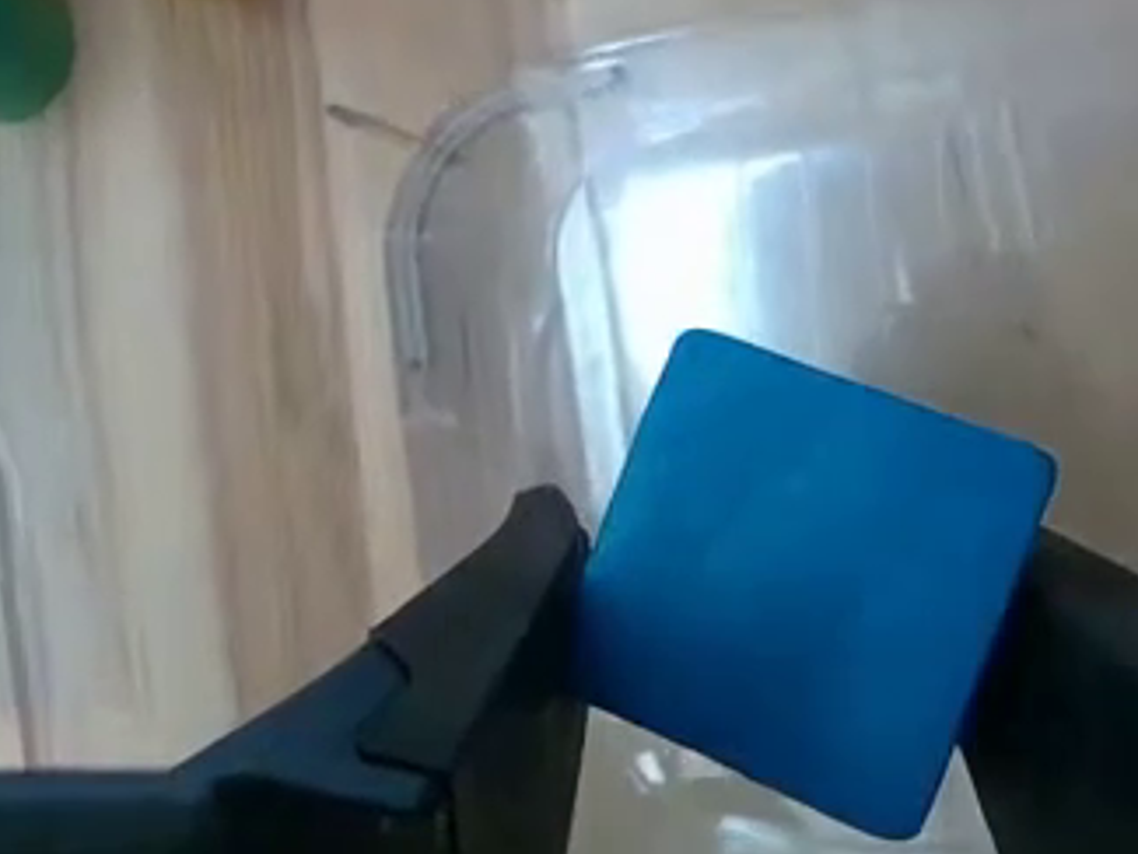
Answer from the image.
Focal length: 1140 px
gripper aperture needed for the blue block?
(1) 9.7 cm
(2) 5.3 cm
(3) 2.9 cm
3

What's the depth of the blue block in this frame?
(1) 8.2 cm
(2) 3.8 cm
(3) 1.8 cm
1

